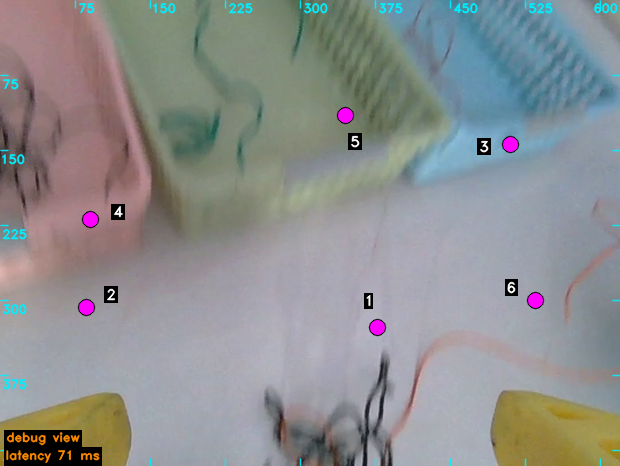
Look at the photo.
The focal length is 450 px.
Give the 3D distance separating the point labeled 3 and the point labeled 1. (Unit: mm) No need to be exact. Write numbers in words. Two hundred ten millimetres.
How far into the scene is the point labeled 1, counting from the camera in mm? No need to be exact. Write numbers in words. Three hundred thirty-five millimetres.
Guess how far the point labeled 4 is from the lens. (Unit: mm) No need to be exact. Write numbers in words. Two hundred thirty-two millimetres.
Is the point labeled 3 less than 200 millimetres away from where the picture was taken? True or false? False.
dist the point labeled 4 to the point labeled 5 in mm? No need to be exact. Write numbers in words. Two hundred fifty-nine millimetres.
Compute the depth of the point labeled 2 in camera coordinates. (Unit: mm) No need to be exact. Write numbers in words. Two hundred eighty-three millimetres.
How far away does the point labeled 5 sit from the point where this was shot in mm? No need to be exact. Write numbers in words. Four hundred twenty-one millimetres.
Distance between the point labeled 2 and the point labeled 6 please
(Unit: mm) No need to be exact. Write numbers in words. Three hundred fifty-two millimetres.
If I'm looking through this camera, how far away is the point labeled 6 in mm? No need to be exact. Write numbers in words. Three hundred eighty-nine millimetres.
